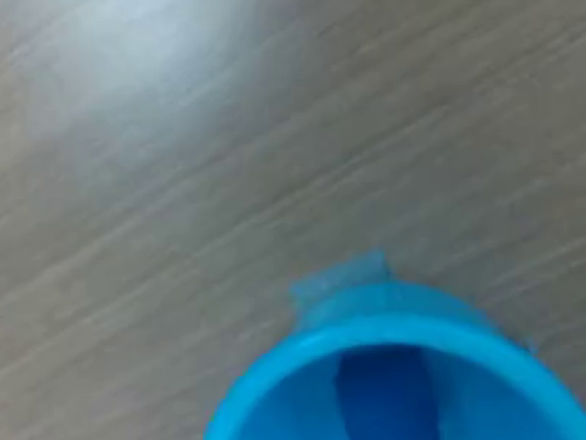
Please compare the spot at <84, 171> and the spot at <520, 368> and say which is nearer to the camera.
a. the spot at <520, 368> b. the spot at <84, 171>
a.
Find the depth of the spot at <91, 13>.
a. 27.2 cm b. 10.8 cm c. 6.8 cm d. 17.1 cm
a.
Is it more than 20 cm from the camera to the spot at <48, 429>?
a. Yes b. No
a.
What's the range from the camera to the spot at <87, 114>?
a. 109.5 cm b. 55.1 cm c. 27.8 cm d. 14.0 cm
c.
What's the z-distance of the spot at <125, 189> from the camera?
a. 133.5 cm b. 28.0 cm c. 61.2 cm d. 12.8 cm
b.
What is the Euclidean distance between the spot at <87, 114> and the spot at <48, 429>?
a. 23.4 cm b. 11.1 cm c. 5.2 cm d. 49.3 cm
b.
